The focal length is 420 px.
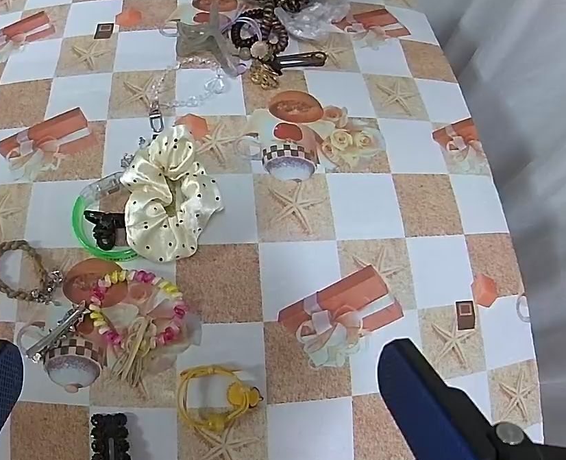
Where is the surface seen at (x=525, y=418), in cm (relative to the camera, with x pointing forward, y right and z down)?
(31.5, 23.3, 16.8)

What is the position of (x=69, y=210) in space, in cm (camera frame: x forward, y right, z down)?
(32.2, -17.8, -1.6)

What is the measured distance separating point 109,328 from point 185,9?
0.35 metres

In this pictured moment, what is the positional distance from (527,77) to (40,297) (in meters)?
0.67

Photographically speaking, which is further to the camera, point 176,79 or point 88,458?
point 176,79

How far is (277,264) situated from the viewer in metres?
0.34

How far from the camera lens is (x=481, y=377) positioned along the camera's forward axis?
32.7 centimetres

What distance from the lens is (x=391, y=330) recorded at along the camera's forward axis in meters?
0.33

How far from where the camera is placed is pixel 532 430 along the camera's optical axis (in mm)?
311

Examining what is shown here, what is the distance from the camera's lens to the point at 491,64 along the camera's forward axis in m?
0.55

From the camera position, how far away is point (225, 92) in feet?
1.29

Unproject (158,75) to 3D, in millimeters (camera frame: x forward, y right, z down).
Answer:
(388, -119, -155)

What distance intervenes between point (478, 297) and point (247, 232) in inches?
8.60

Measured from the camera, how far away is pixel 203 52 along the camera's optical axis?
0.41 metres

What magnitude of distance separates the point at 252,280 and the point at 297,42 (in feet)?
0.89

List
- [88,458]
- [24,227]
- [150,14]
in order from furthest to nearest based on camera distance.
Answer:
[150,14] → [24,227] → [88,458]

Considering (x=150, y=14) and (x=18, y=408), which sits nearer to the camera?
(x=18, y=408)

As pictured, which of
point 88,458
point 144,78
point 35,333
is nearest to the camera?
point 88,458

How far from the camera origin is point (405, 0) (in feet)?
1.64

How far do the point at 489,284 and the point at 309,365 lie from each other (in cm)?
18.9

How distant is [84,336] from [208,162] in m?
0.18

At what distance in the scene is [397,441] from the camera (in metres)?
0.30

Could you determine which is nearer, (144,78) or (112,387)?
(112,387)
